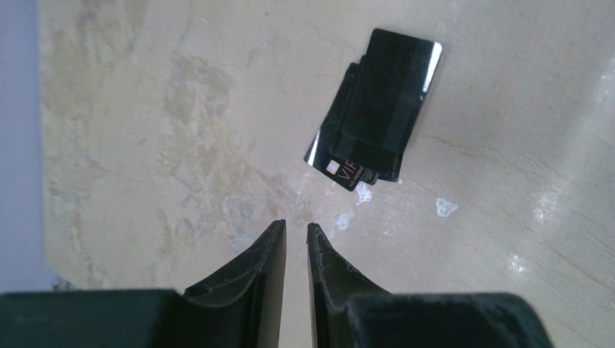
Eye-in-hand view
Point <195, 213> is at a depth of 14.3 in.
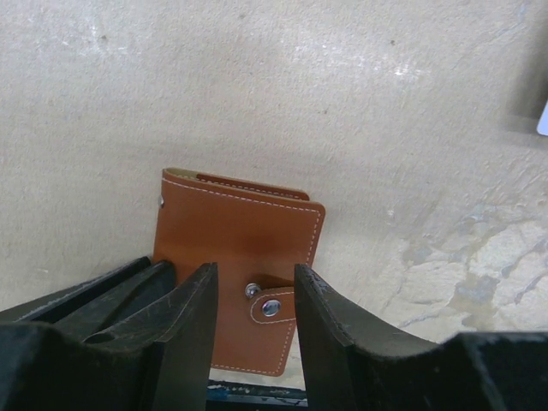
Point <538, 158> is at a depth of 7.6 in.
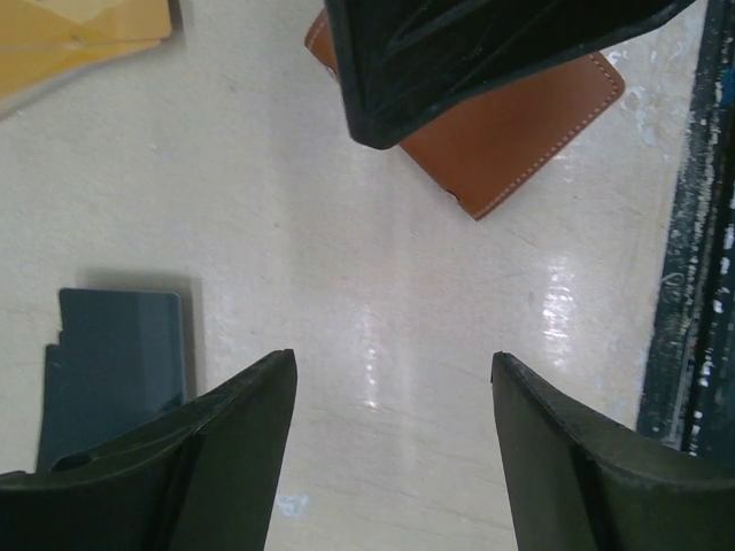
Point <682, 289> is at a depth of 9.0 in.
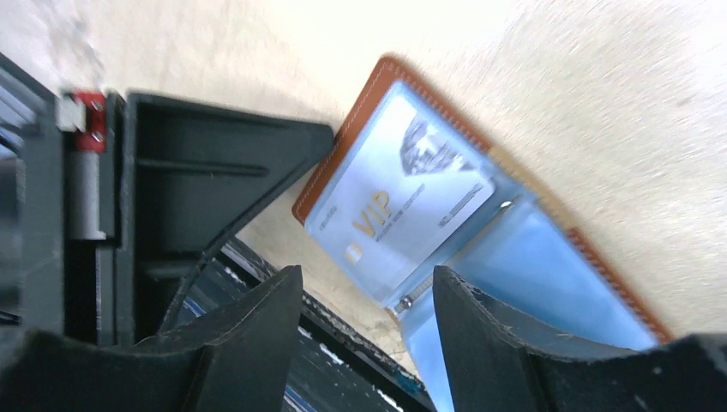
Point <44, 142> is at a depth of 4.4 in.
